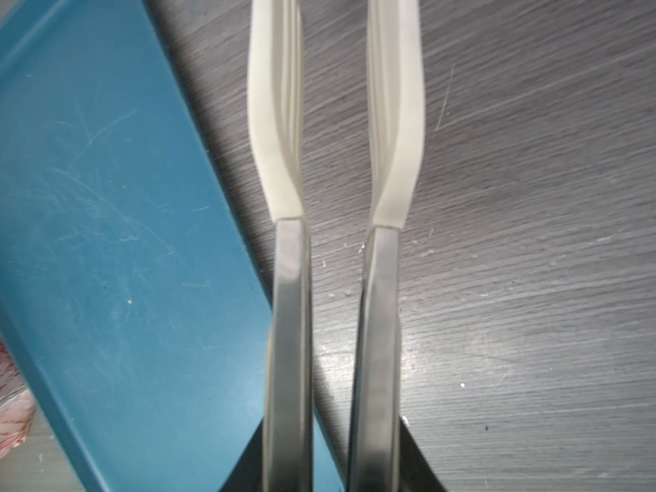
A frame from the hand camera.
Pixel (x=635, y=423) has a depth from the camera of 14 cm.
distance from pixel (x=458, y=94) to pixel (x=635, y=423) is roughly 18 cm
In this photo, of pixel (x=331, y=364) and pixel (x=648, y=252), the one closer to the camera is pixel (x=648, y=252).
In this image, the depth of pixel (x=458, y=94) is roughly 13 cm.
In this image, the depth of pixel (x=560, y=195) is roughly 13 cm.
Measured from the camera, pixel (x=544, y=325) is 14 cm away.
The distance separating pixel (x=560, y=195) and pixel (x=331, y=364) is roughly 15 cm.
